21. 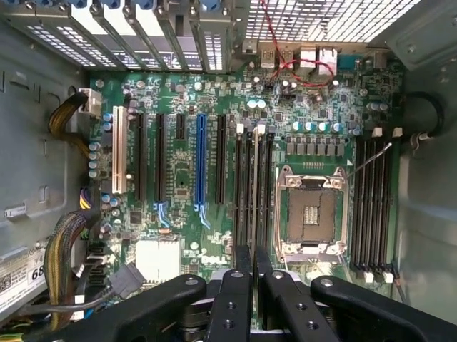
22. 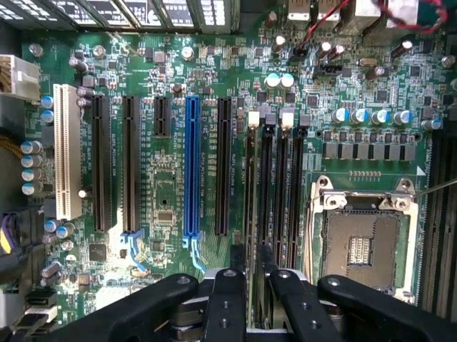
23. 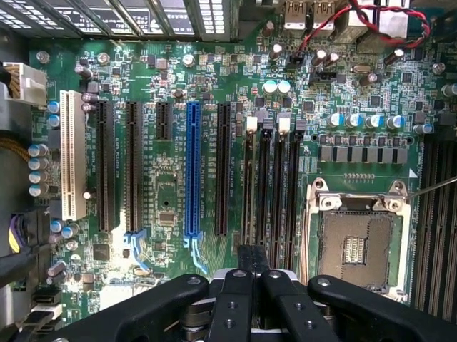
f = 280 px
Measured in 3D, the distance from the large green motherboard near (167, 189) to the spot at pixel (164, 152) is 0.03 metres.
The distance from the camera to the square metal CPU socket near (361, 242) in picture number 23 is 0.20 metres.
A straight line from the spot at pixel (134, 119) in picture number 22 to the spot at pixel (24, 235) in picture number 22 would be 0.10 metres long.
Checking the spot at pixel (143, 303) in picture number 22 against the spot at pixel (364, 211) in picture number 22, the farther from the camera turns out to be the spot at pixel (364, 211) in picture number 22.
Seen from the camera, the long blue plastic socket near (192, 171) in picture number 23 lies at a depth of 0.19 metres.
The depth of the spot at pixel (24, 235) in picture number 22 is 0.17 metres.
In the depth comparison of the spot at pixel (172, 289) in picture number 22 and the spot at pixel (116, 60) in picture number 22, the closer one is the spot at pixel (172, 289) in picture number 22.
